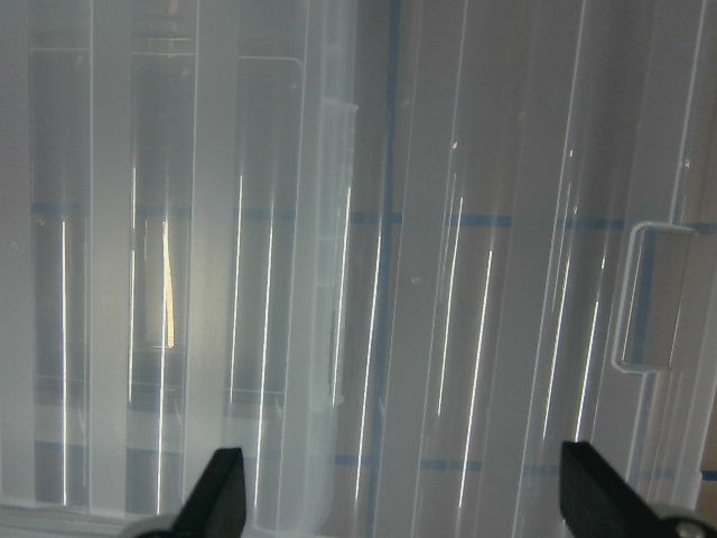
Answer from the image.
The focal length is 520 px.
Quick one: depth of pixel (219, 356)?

about 49.2 centimetres

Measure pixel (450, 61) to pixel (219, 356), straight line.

about 34.0 centimetres

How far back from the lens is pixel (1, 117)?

about 46.7 centimetres

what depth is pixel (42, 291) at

about 49.0 centimetres

